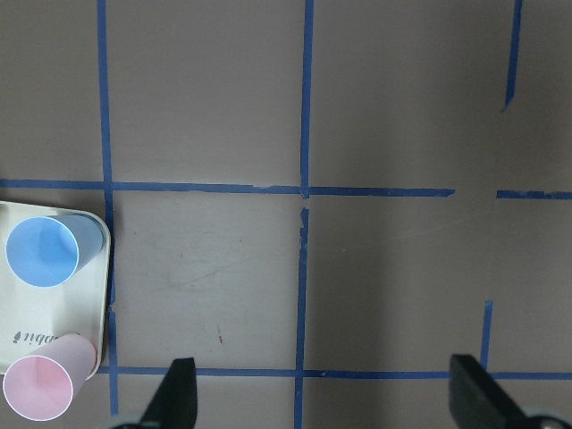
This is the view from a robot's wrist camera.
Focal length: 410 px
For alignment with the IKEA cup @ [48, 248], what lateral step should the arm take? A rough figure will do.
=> 30 cm to the left
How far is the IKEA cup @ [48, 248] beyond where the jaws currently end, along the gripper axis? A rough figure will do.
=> approximately 32 cm
